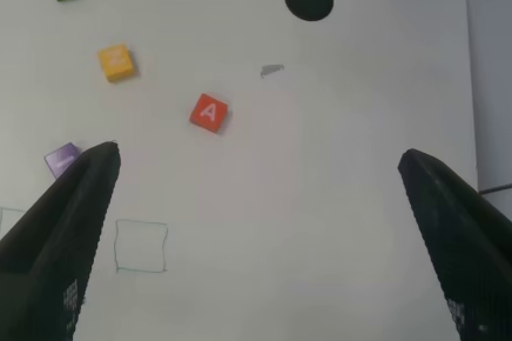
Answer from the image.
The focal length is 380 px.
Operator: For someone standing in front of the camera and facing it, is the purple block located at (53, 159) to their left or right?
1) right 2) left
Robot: 1) right
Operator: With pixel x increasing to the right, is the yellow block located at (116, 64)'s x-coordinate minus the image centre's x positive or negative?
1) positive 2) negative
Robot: 2) negative
